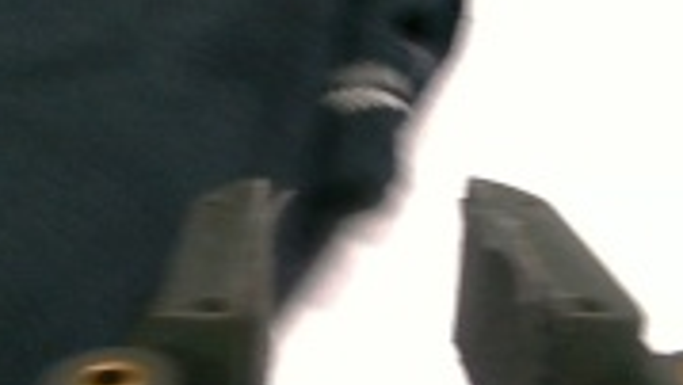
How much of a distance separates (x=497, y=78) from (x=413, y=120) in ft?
0.104

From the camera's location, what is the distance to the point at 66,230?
0.560ft

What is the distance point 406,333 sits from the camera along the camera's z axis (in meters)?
0.169

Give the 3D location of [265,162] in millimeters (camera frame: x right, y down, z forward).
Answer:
(-18, -7, 192)

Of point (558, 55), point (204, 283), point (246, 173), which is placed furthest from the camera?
point (558, 55)

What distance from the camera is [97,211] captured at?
0.575 ft

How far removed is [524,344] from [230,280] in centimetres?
3.0

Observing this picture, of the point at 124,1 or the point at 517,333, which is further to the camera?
the point at 124,1

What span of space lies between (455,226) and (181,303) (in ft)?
0.395

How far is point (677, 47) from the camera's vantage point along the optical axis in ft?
0.825

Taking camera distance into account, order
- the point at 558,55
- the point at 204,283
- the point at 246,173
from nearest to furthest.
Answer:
the point at 204,283 → the point at 246,173 → the point at 558,55

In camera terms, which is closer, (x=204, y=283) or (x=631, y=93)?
(x=204, y=283)

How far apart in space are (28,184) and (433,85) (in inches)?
4.30

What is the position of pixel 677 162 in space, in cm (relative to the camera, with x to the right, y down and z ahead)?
(8.3, -0.7, 21.1)

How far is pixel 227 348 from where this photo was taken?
77 mm

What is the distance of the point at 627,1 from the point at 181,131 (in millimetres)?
156

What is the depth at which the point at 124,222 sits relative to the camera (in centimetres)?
17.5

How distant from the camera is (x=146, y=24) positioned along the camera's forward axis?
22.5cm

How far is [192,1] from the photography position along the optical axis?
0.757 ft

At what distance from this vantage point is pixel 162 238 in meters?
0.174

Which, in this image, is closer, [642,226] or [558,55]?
[642,226]

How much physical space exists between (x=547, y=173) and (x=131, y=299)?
0.344 ft

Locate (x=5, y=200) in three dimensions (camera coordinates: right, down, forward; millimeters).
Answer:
(-72, 2, 174)
